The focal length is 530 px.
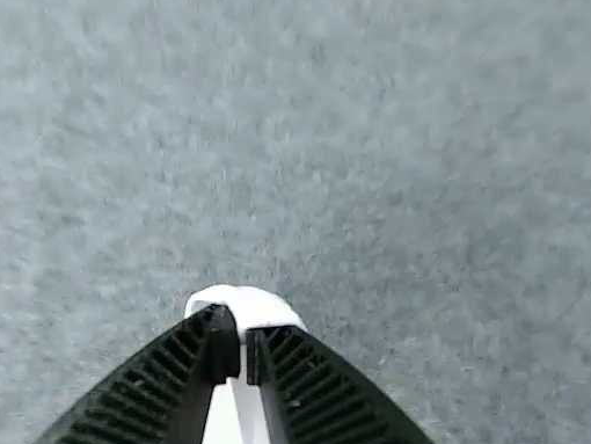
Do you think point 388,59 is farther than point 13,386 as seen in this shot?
Yes

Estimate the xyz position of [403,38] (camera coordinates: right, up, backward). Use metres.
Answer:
(0.068, 0.116, -0.340)

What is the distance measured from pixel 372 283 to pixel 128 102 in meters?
0.182

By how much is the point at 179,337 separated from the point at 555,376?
247 millimetres

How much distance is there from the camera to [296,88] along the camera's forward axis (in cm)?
32.7

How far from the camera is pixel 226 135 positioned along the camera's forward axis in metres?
0.316

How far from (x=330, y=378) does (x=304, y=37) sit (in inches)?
11.04

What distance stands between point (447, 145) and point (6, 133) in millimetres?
265

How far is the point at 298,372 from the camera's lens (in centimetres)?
10.1

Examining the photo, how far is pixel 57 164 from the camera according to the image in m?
0.304

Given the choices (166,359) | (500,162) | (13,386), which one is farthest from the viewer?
(500,162)

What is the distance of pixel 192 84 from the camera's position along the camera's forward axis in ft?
1.062

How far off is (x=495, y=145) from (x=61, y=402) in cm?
28.5

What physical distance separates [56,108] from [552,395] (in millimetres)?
325

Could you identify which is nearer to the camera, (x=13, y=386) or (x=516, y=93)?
(x=13, y=386)

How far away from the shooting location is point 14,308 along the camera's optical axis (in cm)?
28.1

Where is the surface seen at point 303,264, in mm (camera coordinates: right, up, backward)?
(4, -24, -297)

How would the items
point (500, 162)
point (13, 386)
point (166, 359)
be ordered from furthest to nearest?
point (500, 162) → point (13, 386) → point (166, 359)

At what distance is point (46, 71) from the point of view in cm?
32.1

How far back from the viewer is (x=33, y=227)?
0.293m

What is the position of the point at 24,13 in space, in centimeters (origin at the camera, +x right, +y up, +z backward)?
(-17.4, 13.4, -33.1)

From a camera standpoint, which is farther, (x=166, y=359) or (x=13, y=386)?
(x=13, y=386)

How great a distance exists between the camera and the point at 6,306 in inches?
11.07
